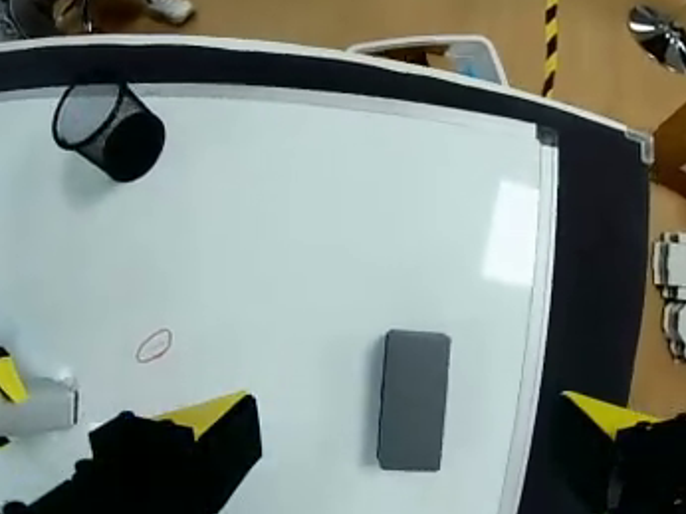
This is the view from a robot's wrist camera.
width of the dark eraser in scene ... 48 mm
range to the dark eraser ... 307 mm
